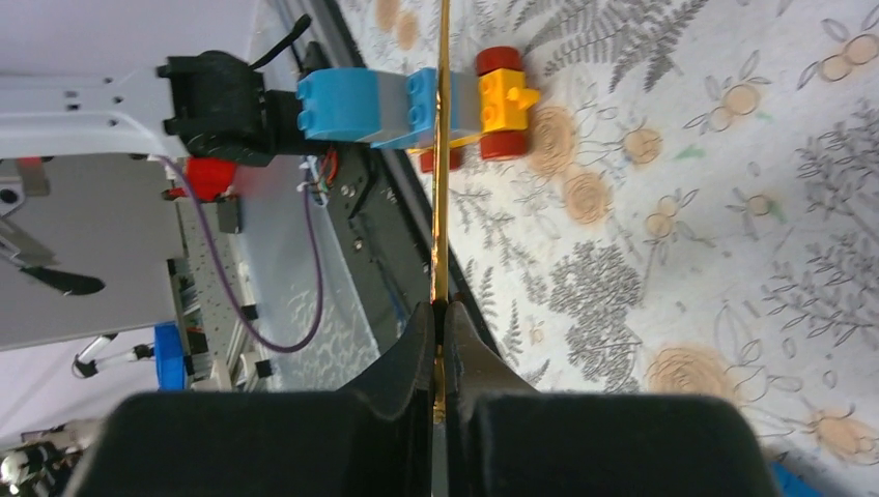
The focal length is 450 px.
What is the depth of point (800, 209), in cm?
16.7
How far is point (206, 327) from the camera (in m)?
2.135
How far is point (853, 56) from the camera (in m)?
0.151
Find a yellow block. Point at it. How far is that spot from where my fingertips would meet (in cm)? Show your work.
Where the fingertips would meet: at (441, 309), depth ≈ 14.9 cm
Yellow block: at (508, 98), depth ≈ 24.2 cm
Ahead = object depth − fingertip depth = 24.2 − 14.9 = 9.3 cm
Right of the fingertips ≈ 3.6 cm
Down from the fingertips ≈ -10.2 cm
Distance = √(ahead² + right² + down²) = √(9.3² + 3.6² + (-10.2)²) = 14.3 cm
